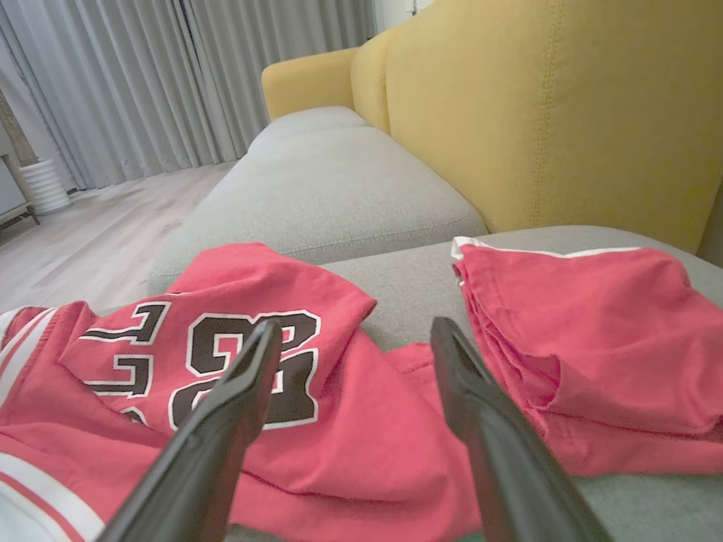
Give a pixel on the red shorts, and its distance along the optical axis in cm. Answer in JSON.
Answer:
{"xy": [620, 347], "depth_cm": 17.8}

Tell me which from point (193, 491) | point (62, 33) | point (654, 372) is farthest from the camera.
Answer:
point (62, 33)

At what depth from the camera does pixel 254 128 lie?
3.411 m

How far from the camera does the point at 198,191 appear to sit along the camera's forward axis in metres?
2.556

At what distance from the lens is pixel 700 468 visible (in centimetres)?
15.0

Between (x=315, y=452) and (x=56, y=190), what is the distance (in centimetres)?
353.2

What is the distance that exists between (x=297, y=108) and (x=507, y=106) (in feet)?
7.616

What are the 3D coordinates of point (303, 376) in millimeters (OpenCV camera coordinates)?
(-31, 56, 192)

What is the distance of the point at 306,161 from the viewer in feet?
3.044

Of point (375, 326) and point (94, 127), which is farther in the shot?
point (94, 127)

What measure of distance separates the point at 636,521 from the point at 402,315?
17.8 centimetres

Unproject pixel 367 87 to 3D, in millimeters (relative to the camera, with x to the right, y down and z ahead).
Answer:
(24, -857, 1803)

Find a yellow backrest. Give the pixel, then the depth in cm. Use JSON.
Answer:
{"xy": [545, 113], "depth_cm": 48.0}

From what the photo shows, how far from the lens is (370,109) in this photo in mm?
1749

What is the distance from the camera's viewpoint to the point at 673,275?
0.773ft

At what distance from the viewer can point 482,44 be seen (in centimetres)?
58.1

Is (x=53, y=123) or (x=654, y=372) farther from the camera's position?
(x=53, y=123)

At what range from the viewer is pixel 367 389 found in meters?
0.186

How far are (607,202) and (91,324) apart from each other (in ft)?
1.958
